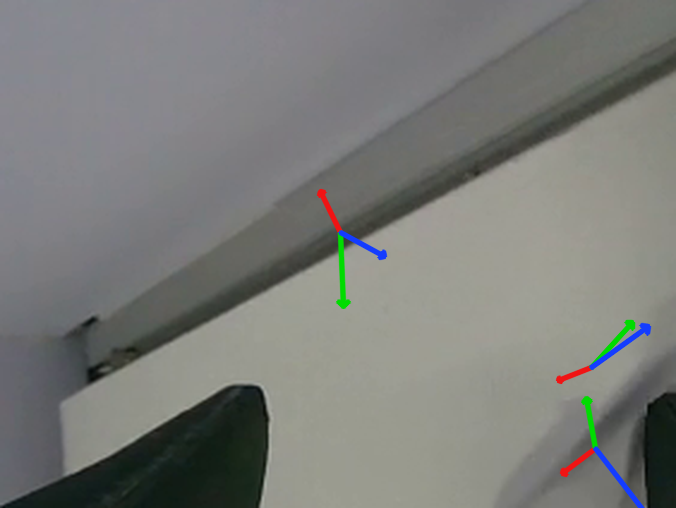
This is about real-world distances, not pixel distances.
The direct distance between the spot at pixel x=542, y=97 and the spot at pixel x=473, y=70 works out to 3.0 centimetres.
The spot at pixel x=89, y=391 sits 43.5 centimetres from the camera.
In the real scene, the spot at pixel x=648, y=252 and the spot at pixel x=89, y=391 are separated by 30.8 centimetres, point to point.
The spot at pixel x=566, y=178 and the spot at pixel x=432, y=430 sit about 7.7 centimetres from each other.
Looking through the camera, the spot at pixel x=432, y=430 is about 24.4 centimetres away.
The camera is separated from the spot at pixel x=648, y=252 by 18.9 centimetres.
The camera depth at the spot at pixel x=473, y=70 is 24.9 centimetres.
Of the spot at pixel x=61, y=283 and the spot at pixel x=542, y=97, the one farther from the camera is the spot at pixel x=61, y=283.
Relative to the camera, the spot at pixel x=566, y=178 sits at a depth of 21.0 centimetres.
